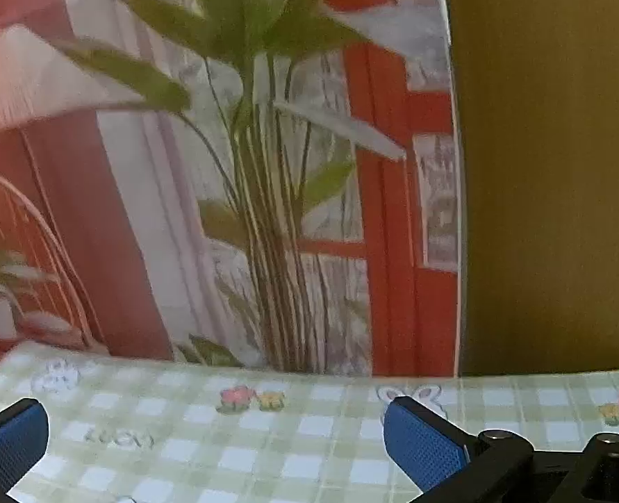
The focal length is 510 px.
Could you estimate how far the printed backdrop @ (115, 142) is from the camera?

58.0 cm

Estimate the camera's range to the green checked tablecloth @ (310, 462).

49.2 cm

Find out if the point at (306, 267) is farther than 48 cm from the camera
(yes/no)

yes

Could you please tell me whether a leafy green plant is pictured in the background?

Yes, a tall plant with broad green leaves is pictured in the background.

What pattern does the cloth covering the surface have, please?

The cloth has a green and white checked pattern with small printed flowers and bunny-like drawings.

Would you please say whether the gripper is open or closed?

The gripper is open, with its two blue-padded fingers spread well apart.

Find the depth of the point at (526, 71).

53.0 cm

